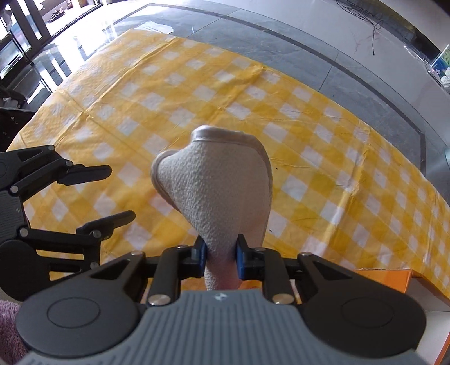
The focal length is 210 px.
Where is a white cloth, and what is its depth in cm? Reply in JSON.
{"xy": [218, 180], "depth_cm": 10.7}
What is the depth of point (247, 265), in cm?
9.1
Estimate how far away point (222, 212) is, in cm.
11.1
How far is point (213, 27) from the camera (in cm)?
101.6
